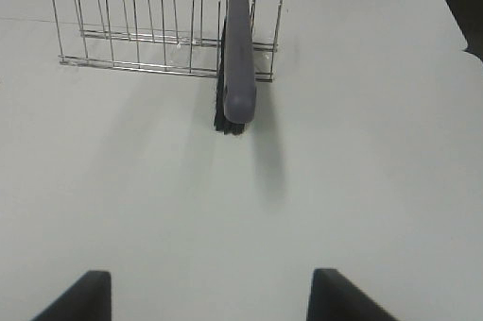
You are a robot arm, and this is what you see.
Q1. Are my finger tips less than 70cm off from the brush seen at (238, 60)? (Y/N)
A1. Y

